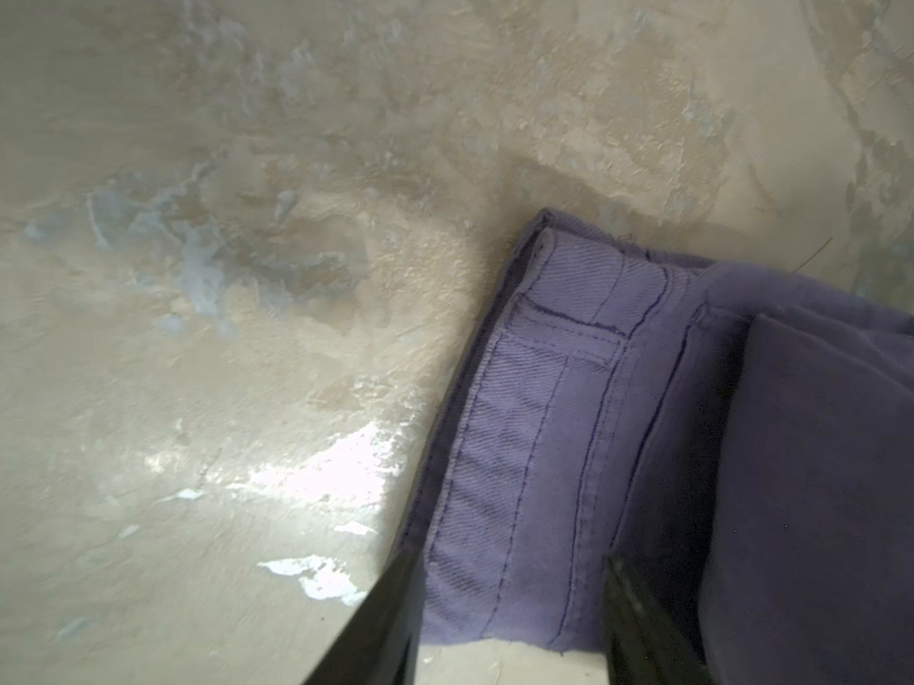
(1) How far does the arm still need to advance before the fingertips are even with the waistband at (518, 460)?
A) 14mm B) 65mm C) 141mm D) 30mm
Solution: B) 65mm
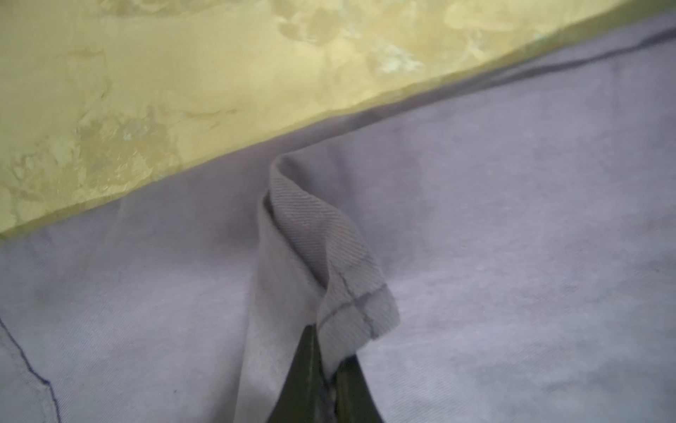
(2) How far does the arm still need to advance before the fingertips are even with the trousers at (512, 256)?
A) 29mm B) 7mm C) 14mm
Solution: A) 29mm
